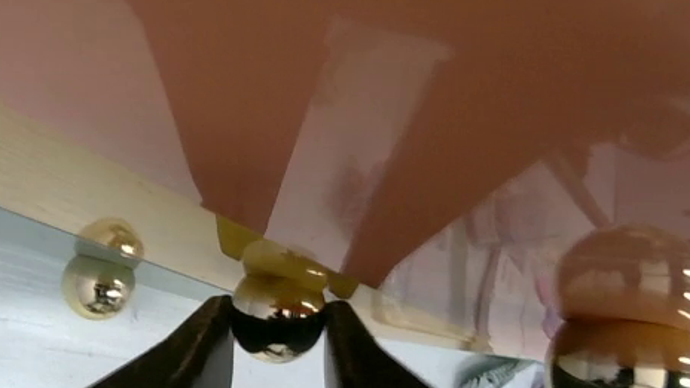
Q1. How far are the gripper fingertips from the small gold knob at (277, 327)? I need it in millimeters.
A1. about 11 mm

